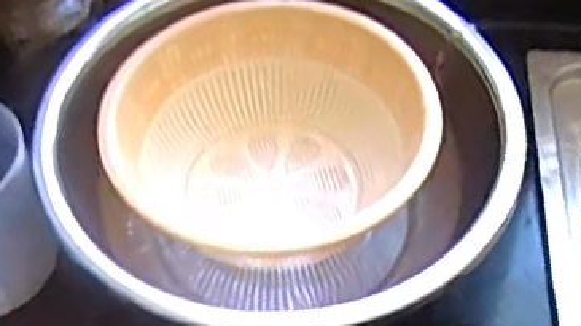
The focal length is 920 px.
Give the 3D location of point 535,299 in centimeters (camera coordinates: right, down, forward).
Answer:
(19.1, 10.6, 72.6)

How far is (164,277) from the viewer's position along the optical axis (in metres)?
0.719

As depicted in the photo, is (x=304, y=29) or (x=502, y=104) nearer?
(x=502, y=104)

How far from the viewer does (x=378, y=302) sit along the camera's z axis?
61.0 cm

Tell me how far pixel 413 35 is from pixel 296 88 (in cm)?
11.3

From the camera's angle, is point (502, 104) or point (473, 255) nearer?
point (473, 255)

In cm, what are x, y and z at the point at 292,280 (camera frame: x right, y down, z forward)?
(0.1, 9.4, 74.0)

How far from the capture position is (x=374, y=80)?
0.750 meters

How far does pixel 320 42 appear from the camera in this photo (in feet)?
2.527

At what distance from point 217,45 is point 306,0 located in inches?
3.37

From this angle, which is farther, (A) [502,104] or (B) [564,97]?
(B) [564,97]

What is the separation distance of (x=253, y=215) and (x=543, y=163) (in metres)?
0.251

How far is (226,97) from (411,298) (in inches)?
11.25

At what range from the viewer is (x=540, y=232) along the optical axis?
760mm

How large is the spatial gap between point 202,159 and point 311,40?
137mm

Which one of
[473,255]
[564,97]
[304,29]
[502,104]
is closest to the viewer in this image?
[473,255]

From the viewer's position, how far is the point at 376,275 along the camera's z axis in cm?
75.3

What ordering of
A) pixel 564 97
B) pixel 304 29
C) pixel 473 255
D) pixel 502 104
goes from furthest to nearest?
pixel 564 97 > pixel 304 29 > pixel 502 104 > pixel 473 255

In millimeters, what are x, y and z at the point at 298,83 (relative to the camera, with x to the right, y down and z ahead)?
(7, -69, 790)

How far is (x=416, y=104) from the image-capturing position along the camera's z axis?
2.378 feet

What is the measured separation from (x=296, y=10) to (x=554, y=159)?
0.252 m

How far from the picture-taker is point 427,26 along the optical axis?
73.9 cm

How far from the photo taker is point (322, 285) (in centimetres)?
74.6
